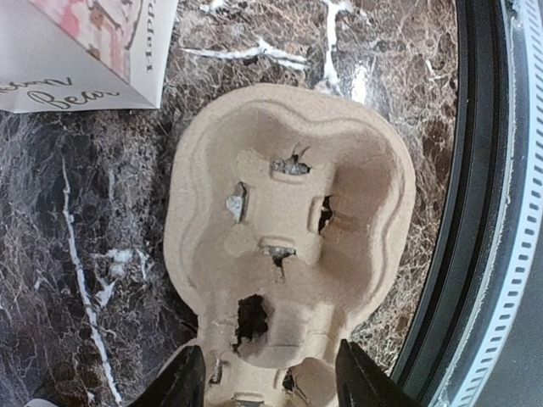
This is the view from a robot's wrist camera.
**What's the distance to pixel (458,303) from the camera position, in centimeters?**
17.6 cm

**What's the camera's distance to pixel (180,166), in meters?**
0.107 m

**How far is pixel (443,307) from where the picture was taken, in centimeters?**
17.5 cm

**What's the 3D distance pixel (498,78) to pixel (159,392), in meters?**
0.281 m

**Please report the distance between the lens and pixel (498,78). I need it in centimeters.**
16.4 cm

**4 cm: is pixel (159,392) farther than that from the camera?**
yes

